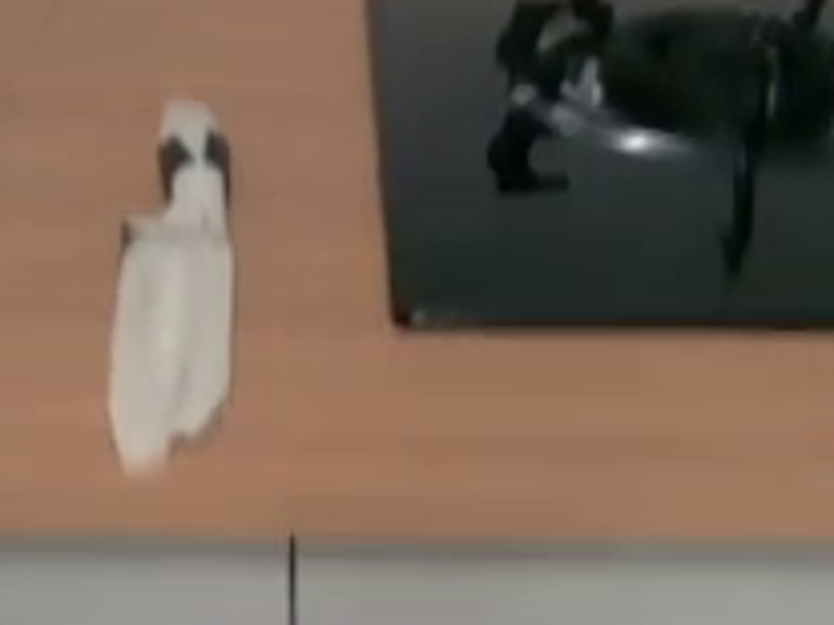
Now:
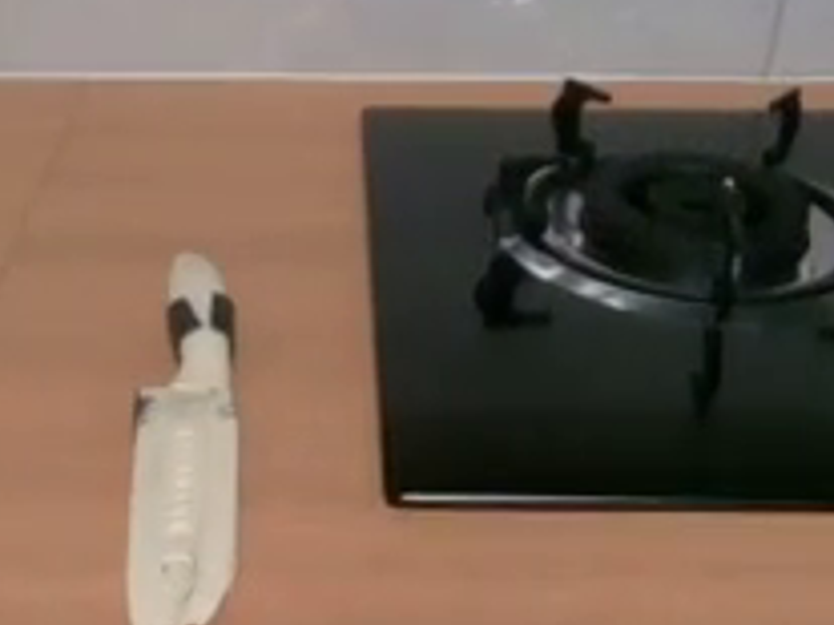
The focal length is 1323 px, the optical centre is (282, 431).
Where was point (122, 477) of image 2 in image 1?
[107, 303]
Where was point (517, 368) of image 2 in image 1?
[536, 223]
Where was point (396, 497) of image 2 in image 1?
[403, 320]
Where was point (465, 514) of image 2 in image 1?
[475, 337]
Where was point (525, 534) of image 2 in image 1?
[547, 354]
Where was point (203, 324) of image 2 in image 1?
[196, 159]
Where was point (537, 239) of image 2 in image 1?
[554, 92]
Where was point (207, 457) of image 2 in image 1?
[199, 282]
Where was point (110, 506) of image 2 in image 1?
[93, 328]
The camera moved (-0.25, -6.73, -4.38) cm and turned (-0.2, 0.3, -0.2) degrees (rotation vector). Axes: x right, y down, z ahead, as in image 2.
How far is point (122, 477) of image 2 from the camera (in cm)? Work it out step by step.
Match in image 1: (107, 303)
Lens distortion: small
Without the rotation = (107, 303) rotated by (0.2, -0.3, 0.2) degrees = (100, 298)
Shift in y = 298 - 477 = -179 px
Pixels from centre = 298 - 431 = -133 px
Depth = (focal length · move down - pixels from centre · move ahead) / shift = (1323 · (-6.73) - (-133) · (-4.38)) / (-179) = (-8903.79 - 582.54) / (-179) = -9486.33 / (-179) = 53.0 cm
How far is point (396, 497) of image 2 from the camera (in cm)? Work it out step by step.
Match in image 1: (403, 320)
Lens distortion: small
Without the rotation = (403, 320) rotated by (0.2, -0.3, 0.2) degrees = (396, 316)
Shift in y = 316 - 497 = -181 px
Pixels from centre = 316 - 431 = -115 px
Depth = (focal length · move down - pixels from centre · move ahead) / shift = (1323 · (-6.73) - (-115) · (-4.38)) / (-181) = (-8903.79 - 503.7) / (-181) = -9407.49 / (-181) = 52.0 cm
